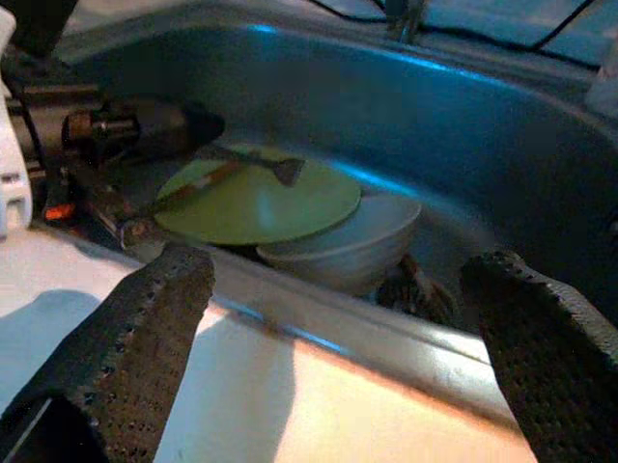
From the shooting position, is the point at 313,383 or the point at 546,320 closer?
the point at 546,320

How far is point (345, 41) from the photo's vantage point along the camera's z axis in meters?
0.437

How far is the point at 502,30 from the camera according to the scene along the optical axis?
44.8 cm

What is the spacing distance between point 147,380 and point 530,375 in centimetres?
7.4

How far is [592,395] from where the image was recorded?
63 mm

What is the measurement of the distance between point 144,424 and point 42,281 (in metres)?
0.117

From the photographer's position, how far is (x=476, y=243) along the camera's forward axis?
1.443 ft

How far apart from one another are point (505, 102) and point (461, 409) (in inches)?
14.14

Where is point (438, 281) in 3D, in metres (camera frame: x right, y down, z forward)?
(0.141, 0.058, 0.414)

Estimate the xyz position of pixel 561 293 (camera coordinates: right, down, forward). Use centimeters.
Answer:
(4.8, 1.3, 7.3)

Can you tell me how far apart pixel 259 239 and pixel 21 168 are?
8.40 inches

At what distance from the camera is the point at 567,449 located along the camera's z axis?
6.8 centimetres

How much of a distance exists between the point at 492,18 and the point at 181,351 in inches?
20.26

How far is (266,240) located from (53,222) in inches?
7.34

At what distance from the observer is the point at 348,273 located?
0.302 meters

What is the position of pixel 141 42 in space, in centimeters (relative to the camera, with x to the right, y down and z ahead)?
(-16.8, -18.6, 39.0)

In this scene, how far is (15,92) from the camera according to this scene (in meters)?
0.145

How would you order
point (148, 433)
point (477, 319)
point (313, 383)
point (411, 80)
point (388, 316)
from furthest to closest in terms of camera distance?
point (411, 80), point (388, 316), point (313, 383), point (477, 319), point (148, 433)

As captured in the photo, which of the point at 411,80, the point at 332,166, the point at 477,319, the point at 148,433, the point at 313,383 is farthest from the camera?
the point at 332,166

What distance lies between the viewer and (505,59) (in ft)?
1.402

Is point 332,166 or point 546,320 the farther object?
point 332,166

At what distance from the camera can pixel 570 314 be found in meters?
0.068

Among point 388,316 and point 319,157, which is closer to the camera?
point 388,316
